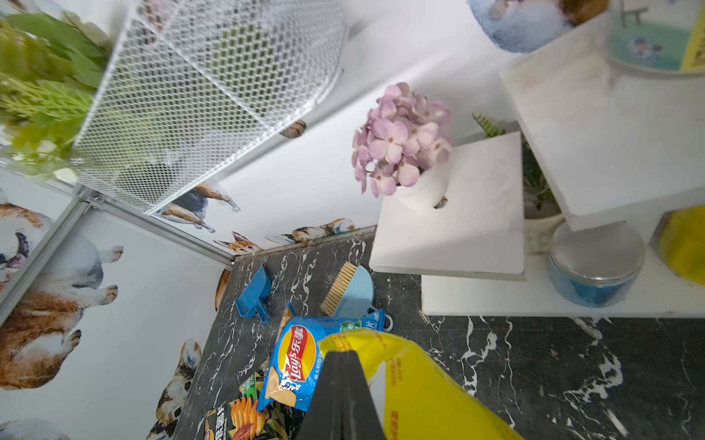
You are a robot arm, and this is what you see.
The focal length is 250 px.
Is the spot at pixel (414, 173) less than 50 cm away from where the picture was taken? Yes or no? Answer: Yes
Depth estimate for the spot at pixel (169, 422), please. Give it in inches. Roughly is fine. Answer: 27 in
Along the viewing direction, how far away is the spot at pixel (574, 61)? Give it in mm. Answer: 178 mm
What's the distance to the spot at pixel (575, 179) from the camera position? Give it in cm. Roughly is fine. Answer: 15 cm
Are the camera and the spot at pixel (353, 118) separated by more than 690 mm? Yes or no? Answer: No
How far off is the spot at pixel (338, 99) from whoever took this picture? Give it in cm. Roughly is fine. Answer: 33 cm
